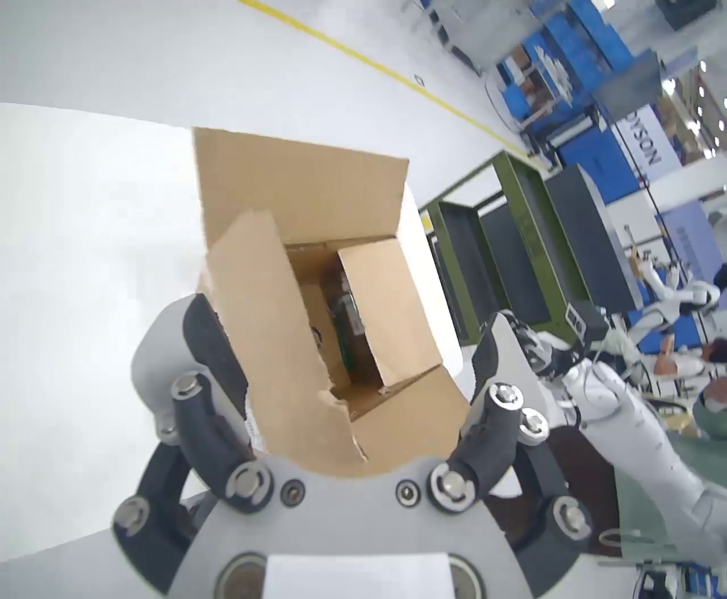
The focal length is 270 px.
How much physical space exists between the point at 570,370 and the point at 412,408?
0.971 ft

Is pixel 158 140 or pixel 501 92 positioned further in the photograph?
pixel 501 92

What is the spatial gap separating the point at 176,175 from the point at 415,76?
3.106 m

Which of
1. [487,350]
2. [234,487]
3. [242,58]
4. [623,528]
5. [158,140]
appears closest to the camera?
[234,487]

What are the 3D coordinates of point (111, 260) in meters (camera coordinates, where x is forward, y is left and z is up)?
(0.367, 0.344, 0.061)

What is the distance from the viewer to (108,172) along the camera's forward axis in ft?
1.283

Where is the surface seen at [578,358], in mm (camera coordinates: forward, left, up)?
(432, -372, -91)

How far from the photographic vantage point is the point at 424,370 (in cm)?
44.3

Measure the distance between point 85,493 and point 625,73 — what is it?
6266 mm

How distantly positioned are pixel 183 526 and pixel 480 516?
74 mm

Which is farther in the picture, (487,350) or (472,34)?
(472,34)

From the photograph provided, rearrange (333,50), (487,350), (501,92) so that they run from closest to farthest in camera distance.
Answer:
(487,350) < (333,50) < (501,92)

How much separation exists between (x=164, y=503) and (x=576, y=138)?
239.55 inches

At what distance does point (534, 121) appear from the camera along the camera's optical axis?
13.226 ft

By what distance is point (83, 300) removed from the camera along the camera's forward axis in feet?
1.111

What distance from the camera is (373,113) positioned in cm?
197.8

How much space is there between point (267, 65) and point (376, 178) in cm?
171.0

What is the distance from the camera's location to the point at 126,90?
3.305ft

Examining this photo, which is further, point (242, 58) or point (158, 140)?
point (242, 58)

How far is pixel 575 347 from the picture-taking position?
0.441 m

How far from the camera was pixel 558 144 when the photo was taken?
428.0cm

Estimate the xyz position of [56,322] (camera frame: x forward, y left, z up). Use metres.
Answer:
(0.317, 0.376, -0.024)

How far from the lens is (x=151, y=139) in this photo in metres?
0.440
